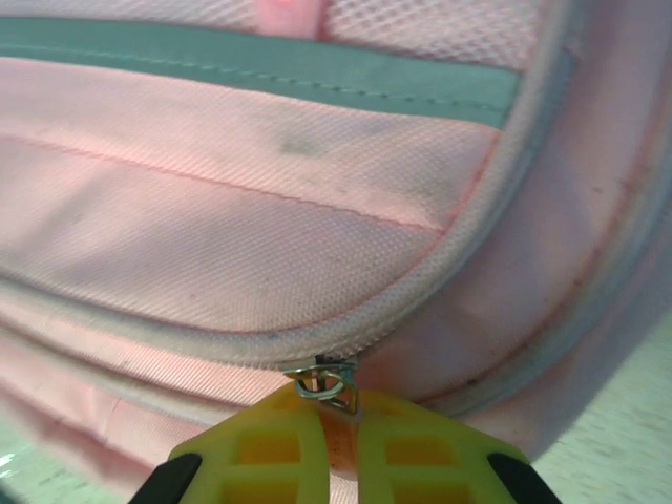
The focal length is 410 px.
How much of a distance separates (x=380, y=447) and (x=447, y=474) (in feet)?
0.04

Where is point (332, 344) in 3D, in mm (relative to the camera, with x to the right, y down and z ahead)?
(-1, 19, 89)

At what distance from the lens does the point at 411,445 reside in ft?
0.23

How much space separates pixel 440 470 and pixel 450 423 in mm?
14

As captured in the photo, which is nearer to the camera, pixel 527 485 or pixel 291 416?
pixel 527 485

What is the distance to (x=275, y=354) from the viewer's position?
0.298 ft

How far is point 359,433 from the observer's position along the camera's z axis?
0.228 feet

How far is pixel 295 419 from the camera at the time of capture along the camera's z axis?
0.07 m

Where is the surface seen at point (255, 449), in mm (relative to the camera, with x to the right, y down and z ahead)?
(-14, 33, 71)

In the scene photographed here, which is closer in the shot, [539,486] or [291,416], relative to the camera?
[539,486]

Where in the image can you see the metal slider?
(322,377)

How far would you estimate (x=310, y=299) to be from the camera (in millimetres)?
93

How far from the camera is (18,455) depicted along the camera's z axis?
10.15 inches

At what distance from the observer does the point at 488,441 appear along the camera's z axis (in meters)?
0.07

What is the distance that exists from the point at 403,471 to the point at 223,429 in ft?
0.10

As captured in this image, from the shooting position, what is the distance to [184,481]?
56 millimetres
